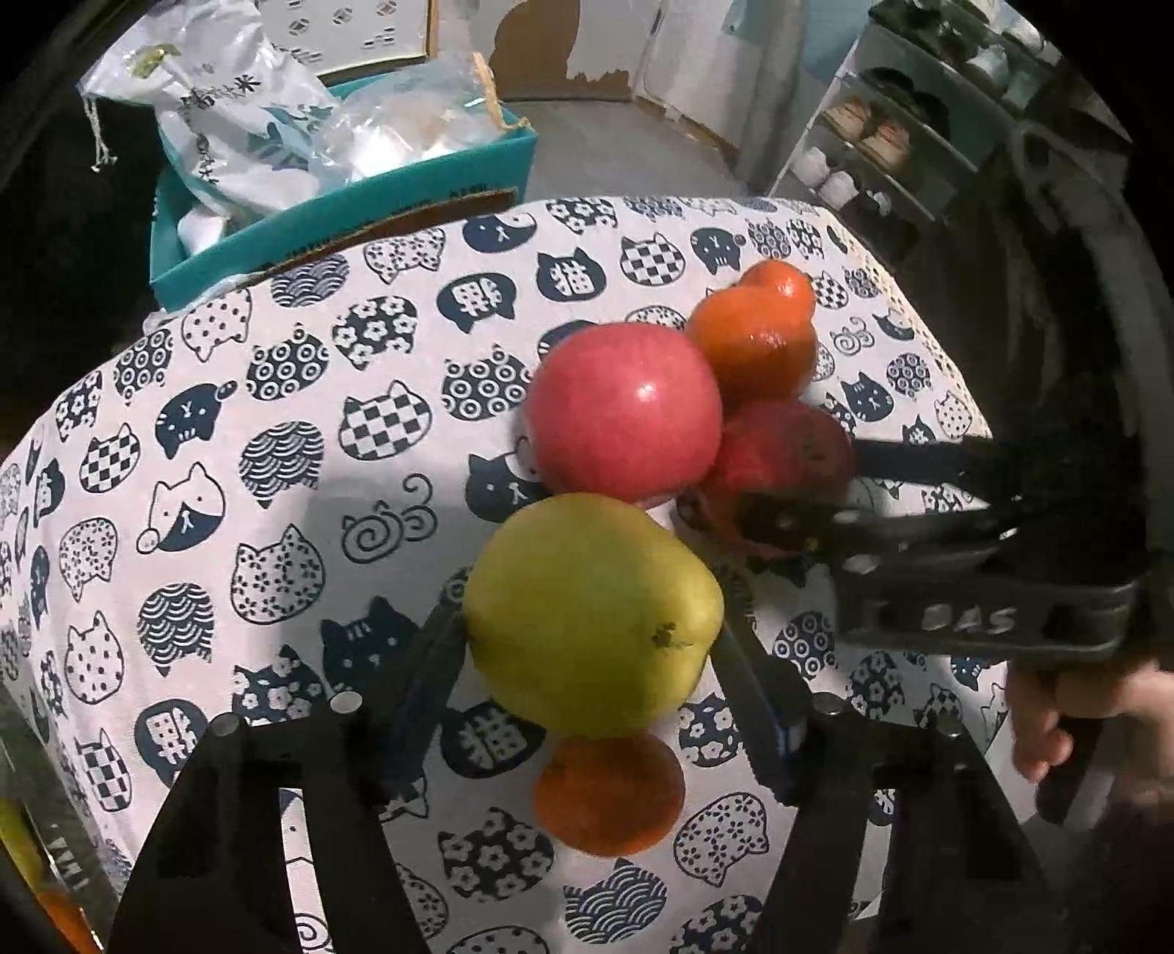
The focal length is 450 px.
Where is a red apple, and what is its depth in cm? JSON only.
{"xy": [621, 412], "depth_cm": 14.0}
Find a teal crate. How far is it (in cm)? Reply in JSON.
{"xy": [503, 164], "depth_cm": 31.0}
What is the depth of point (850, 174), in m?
0.67
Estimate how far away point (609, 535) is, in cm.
10.0
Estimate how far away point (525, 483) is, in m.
0.18
